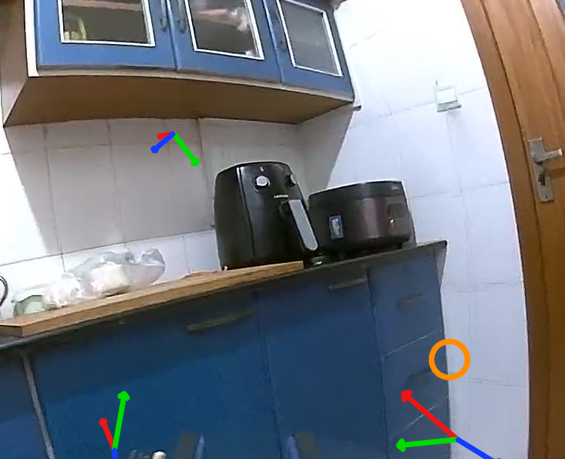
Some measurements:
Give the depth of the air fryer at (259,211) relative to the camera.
4.0 feet

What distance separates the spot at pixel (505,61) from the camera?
4.1 feet

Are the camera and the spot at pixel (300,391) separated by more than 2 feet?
yes

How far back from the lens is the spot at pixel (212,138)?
5.1 feet

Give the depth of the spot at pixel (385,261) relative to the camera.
4.1 feet

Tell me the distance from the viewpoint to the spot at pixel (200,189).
4.9 feet

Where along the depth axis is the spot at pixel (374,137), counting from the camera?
5.3 feet

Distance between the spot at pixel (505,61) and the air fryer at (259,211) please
2.9 feet

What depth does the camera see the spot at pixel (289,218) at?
4.0 feet

